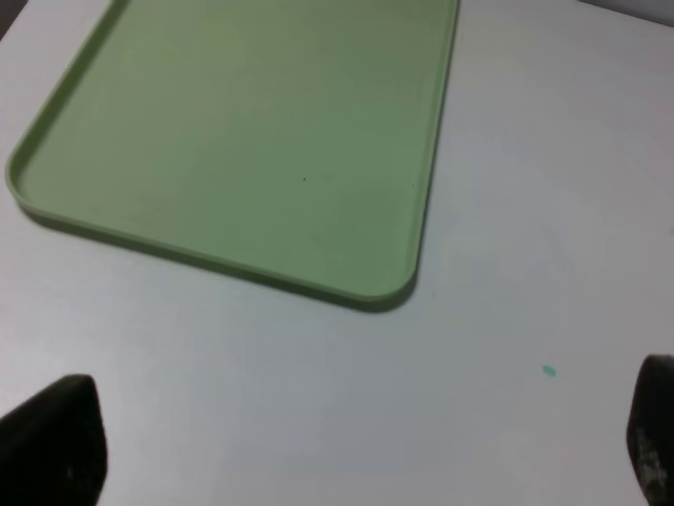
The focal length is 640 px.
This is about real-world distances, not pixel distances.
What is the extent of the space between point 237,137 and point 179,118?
0.137 feet

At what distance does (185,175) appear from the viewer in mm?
415

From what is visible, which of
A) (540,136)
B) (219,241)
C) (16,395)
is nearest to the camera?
(16,395)

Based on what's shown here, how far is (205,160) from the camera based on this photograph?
0.423 m

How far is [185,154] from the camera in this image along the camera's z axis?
42.4 cm

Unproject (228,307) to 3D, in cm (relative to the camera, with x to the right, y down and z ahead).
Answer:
(-6.3, 3.4, 37.2)

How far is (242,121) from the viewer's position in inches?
17.55

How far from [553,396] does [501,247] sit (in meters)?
0.102

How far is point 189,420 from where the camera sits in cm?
33.5

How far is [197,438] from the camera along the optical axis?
331 millimetres

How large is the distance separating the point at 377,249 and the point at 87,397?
30.9cm

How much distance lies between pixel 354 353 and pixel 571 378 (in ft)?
0.423

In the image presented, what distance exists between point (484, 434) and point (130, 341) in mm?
201

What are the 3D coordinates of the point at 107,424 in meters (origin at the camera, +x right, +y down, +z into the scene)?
(-0.116, 0.089, 0.328)

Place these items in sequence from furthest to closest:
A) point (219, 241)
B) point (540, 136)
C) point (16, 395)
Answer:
point (540, 136), point (219, 241), point (16, 395)

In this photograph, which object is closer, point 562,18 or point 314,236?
point 314,236

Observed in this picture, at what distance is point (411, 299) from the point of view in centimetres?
39.2

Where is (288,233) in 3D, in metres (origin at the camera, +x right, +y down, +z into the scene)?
(-0.030, -0.010, 0.402)

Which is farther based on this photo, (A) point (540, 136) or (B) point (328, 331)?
(A) point (540, 136)

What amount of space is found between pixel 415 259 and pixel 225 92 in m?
0.184

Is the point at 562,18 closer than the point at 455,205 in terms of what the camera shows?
No

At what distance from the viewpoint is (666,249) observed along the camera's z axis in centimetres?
44.1

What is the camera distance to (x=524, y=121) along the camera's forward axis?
1.604 feet
